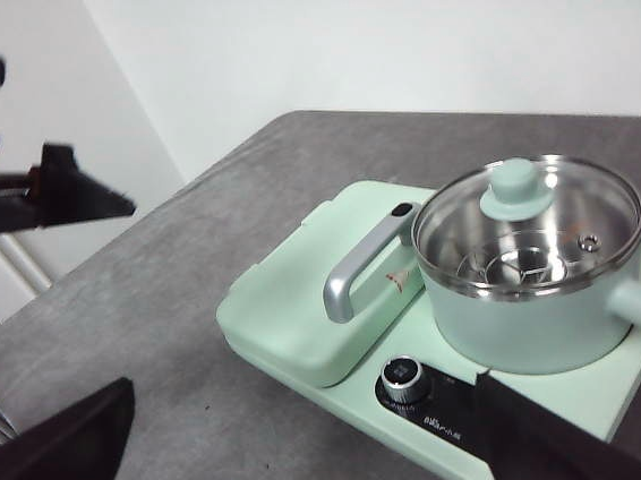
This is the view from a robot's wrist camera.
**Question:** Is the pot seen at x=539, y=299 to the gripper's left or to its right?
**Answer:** Right

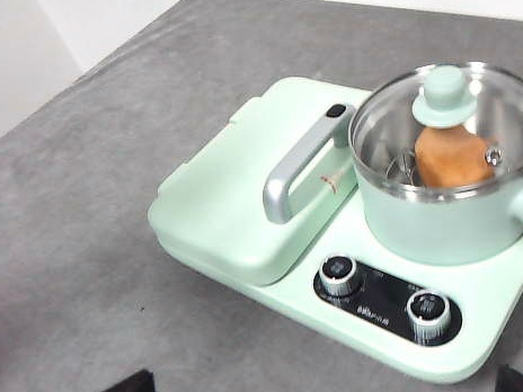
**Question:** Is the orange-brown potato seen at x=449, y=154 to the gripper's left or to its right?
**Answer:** Right

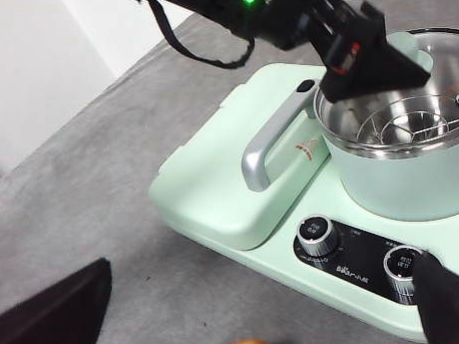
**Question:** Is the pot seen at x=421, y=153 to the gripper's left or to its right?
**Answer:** Right

